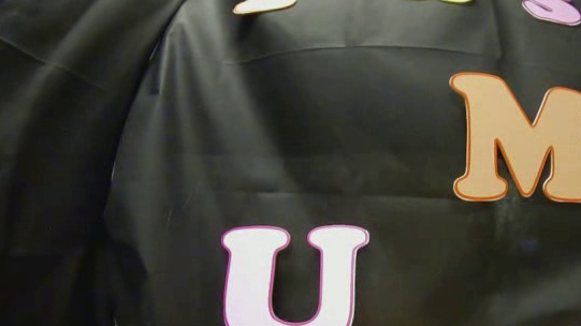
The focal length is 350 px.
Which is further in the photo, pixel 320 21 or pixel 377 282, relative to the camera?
pixel 320 21

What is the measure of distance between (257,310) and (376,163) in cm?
42.2

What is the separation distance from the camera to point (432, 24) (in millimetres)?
760

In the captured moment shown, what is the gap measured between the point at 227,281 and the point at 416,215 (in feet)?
1.399

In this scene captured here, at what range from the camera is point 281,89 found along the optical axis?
81.3 centimetres

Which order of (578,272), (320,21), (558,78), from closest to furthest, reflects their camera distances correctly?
(578,272) < (558,78) < (320,21)

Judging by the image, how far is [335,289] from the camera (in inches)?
25.08

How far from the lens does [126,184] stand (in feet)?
2.383

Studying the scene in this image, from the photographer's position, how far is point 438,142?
0.678 meters

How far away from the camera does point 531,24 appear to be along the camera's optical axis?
71.2cm

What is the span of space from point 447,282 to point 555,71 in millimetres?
663

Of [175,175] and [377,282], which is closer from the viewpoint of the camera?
[377,282]

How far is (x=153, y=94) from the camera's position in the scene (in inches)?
32.42

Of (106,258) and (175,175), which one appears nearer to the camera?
(106,258)

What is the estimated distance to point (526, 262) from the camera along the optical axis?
0.574 m

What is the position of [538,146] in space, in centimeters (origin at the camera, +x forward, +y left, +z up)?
(60.8, -52.0, 7.5)

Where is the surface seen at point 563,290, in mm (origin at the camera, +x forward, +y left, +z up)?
(532, -598, -294)

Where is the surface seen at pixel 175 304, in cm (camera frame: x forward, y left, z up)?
(65.7, 26.6, -31.4)

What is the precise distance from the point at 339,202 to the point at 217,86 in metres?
0.462

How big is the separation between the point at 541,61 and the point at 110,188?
106.9cm

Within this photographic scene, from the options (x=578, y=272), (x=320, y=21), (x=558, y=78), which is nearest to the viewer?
(x=578, y=272)

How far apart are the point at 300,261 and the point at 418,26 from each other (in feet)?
2.284

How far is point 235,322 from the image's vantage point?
0.615 m
